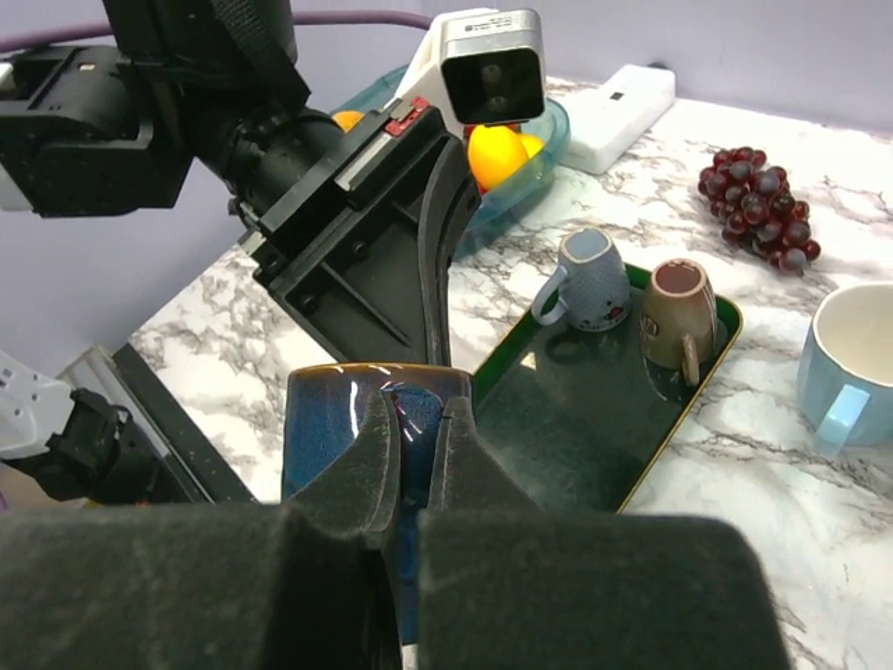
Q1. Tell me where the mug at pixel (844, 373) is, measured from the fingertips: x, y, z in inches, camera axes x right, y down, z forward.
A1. (9.9, 0.1, 7.4)

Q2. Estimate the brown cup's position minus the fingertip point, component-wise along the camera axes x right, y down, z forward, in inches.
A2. (7.4, -1.3, 11.4)

